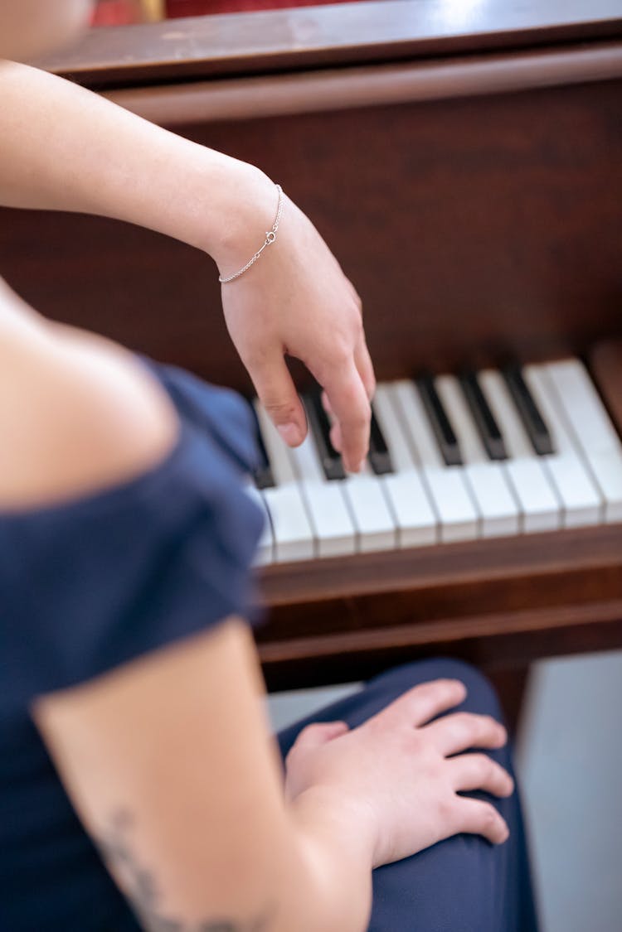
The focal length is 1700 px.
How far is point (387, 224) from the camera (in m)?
0.993
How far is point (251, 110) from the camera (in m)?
0.937
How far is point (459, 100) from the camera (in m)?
0.949
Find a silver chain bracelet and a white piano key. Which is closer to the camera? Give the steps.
Silver chain bracelet: pixel (267, 243), depth ≈ 83.3 cm
White piano key: pixel (434, 469), depth ≈ 99.8 cm
Depths: 83.3 < 99.8
Answer: silver chain bracelet
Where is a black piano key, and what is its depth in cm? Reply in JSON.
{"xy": [439, 420], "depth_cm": 102.3}
